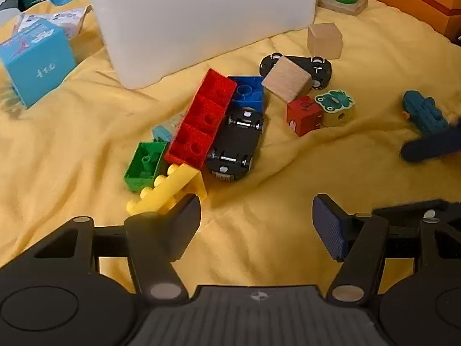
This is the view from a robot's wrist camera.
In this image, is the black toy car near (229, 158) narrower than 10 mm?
no
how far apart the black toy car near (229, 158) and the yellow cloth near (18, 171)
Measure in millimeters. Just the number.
185
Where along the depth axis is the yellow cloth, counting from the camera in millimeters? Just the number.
202
